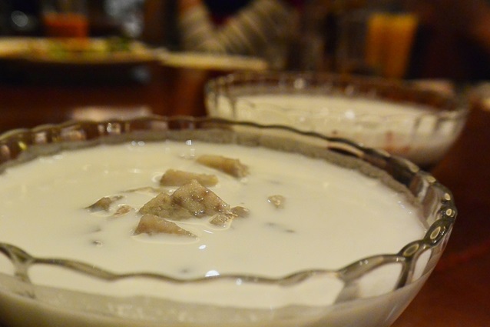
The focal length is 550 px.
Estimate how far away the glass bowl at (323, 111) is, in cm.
30.7
